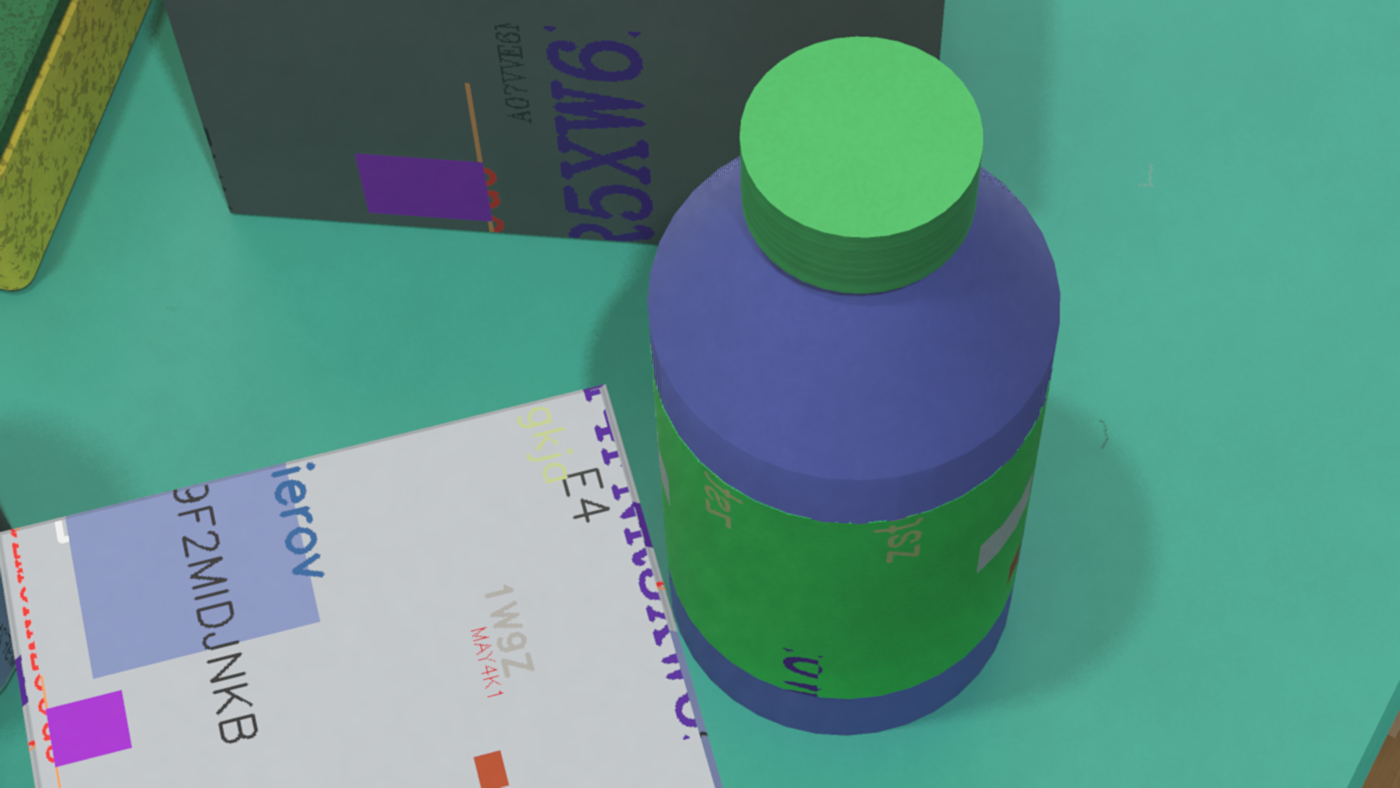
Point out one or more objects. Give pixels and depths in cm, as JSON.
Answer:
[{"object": "bottle", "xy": [849, 393], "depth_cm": 35.2}]

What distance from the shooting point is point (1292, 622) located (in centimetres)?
44.2

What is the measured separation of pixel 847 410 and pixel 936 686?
0.087 meters

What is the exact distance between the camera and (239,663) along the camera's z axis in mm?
262

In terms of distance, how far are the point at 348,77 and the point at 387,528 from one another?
190 mm

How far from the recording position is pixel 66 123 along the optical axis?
479mm

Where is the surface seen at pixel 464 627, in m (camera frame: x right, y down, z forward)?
(-0.023, 0.022, 0.263)

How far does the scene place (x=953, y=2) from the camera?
0.505m

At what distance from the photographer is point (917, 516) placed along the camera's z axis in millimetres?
370

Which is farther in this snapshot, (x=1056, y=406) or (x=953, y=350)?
(x=1056, y=406)

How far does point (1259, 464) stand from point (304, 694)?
0.776 feet

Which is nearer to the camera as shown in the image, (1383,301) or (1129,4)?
(1383,301)

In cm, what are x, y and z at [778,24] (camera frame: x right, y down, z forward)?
(1.2, -5.7, 42.1)

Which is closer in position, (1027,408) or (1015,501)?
(1027,408)

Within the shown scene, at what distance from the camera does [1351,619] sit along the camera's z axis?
1.451 ft

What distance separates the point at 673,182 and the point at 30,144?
109 millimetres

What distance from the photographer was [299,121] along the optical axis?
0.458 meters

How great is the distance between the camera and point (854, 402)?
1.157 ft
